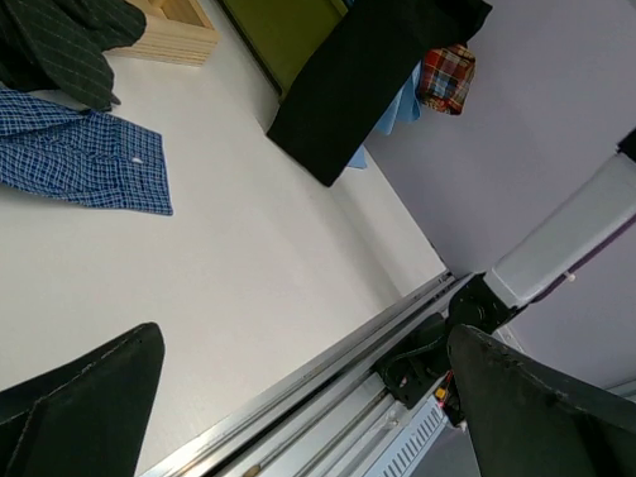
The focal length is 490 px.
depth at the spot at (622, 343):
0.80 meters
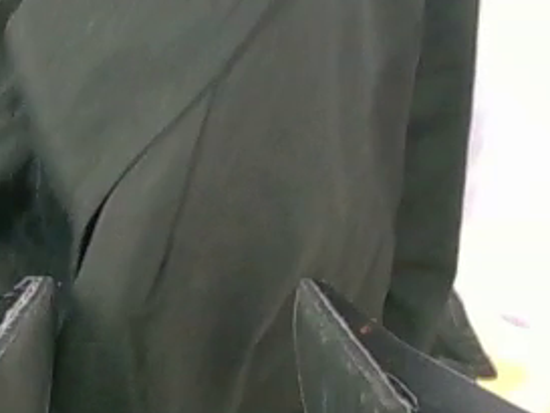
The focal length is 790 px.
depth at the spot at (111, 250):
0.19 meters
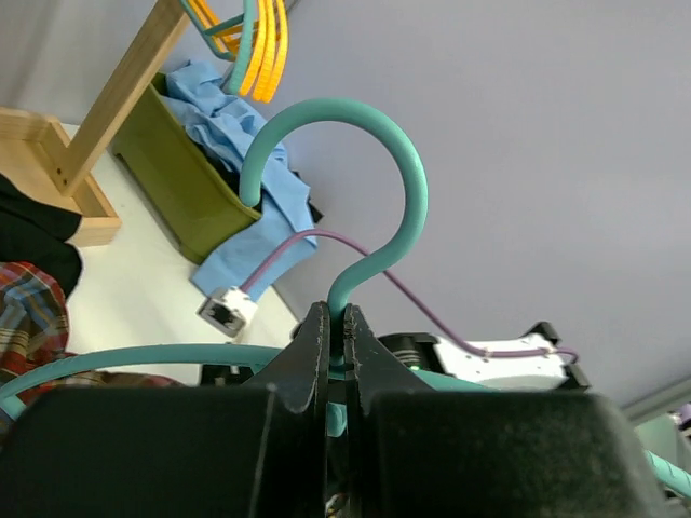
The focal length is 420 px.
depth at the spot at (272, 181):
0.73 meters
